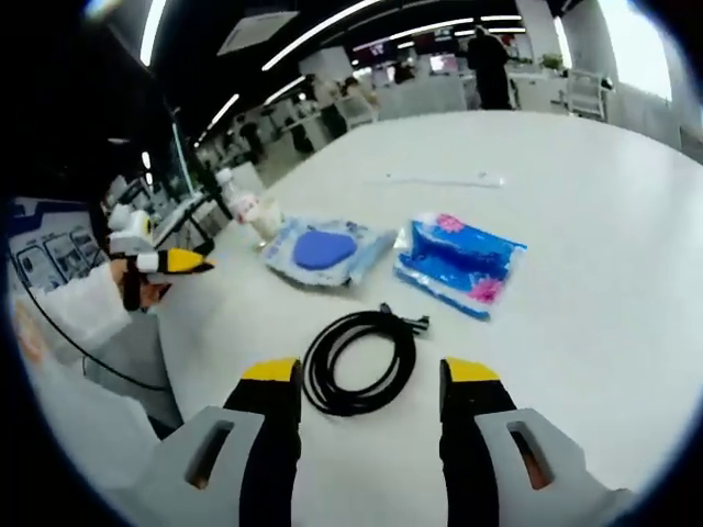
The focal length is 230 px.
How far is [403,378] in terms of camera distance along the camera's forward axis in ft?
0.54

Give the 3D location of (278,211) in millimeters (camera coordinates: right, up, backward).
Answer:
(-154, 80, -393)

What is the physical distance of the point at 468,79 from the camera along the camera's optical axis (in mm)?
2155

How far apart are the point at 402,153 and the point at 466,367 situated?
22.42 inches

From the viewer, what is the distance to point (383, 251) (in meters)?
0.31

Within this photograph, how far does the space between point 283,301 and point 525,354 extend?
0.29 meters

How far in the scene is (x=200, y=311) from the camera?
14.70 inches

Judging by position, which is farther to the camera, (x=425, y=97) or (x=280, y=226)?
(x=425, y=97)

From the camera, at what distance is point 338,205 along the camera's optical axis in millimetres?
454

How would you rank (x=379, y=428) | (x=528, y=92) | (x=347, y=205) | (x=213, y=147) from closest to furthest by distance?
(x=379, y=428) → (x=347, y=205) → (x=528, y=92) → (x=213, y=147)

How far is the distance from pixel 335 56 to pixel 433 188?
13.188 feet

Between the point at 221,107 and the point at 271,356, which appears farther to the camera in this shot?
the point at 221,107

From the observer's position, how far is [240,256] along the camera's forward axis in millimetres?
465

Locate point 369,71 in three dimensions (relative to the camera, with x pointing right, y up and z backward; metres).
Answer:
(0.080, 2.856, -2.777)

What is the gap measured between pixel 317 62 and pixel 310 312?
14.330ft

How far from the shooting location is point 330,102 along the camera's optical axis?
9.454 feet

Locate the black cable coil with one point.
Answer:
(359, 359)

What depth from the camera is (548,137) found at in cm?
39.2
